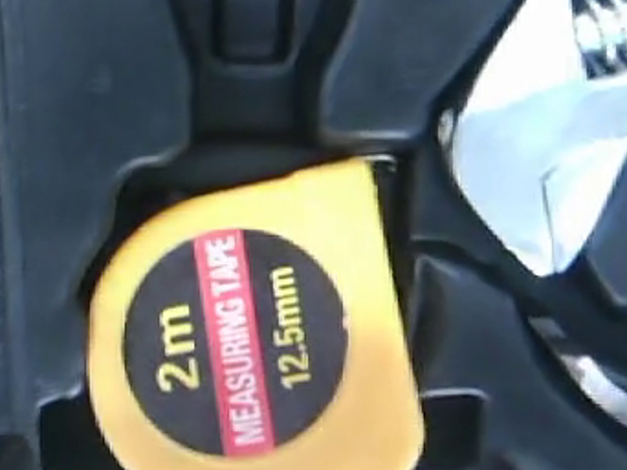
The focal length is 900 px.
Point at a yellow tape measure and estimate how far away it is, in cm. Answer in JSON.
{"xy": [264, 307], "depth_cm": 16.4}
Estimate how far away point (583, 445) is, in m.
0.193
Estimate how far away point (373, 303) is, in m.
0.165
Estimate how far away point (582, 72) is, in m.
0.160
